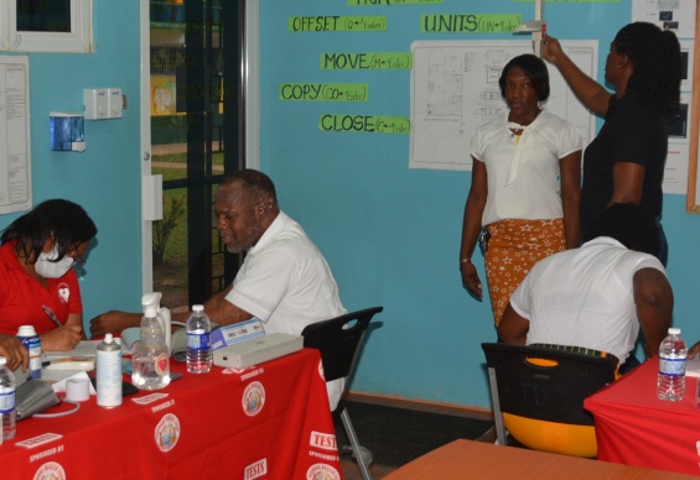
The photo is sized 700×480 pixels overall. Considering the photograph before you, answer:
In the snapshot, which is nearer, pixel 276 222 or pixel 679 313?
pixel 276 222

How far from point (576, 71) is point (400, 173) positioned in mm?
1106

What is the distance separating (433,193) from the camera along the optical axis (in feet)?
21.6

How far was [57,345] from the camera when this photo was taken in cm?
386

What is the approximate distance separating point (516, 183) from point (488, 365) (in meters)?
2.02

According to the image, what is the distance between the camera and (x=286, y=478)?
4180mm

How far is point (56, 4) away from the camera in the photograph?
5.52 meters

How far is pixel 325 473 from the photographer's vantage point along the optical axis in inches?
167

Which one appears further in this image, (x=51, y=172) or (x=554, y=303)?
(x=51, y=172)

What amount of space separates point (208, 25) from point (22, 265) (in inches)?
111

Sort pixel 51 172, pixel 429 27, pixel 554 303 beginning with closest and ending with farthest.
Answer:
1. pixel 554 303
2. pixel 51 172
3. pixel 429 27

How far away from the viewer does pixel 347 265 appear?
6.84 metres

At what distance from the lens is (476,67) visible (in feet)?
20.9

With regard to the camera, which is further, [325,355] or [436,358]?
[436,358]

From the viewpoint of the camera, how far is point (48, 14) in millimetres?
5493

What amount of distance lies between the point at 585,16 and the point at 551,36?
0.18 m

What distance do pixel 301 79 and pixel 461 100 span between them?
0.97 m

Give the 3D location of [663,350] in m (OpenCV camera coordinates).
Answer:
(0.90, 0.32, 3.63)

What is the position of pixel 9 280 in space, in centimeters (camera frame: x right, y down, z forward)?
(-112, 13, 407)

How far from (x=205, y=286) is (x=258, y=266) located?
2445 mm

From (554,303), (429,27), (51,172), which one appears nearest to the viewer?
(554,303)

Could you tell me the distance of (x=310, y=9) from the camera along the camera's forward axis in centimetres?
684

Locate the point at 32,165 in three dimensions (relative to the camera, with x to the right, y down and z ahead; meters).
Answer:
(-1.37, -0.32, 5.35)
